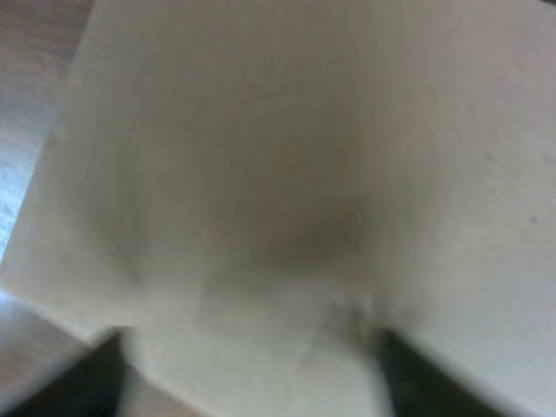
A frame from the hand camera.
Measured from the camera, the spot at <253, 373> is 0.235 m away.
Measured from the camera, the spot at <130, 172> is 0.220 m away.
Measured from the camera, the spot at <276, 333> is 0.227 m away.
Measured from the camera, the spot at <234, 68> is 0.199 m away.
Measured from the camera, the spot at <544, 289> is 0.200 m away.
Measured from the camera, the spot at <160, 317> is 0.237 m away.
